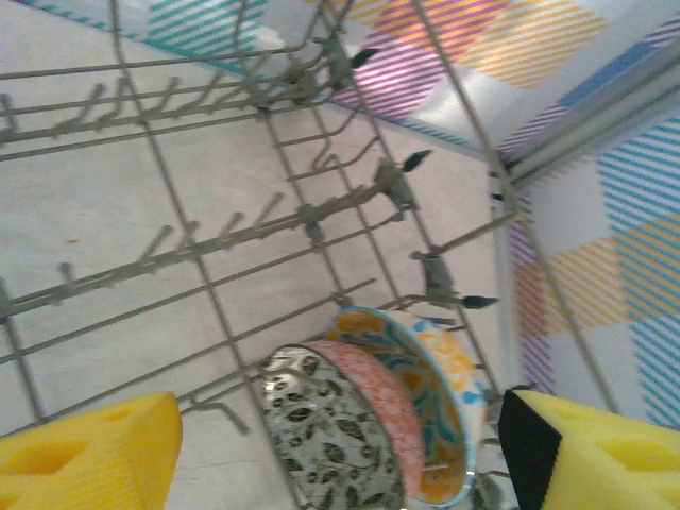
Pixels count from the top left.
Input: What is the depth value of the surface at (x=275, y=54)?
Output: ~364 mm.
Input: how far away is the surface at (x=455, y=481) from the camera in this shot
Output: ~223 mm.
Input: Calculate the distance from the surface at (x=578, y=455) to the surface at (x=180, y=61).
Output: ~387 mm.
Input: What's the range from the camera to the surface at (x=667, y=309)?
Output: ~353 mm.
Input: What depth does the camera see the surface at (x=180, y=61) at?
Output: ~351 mm.
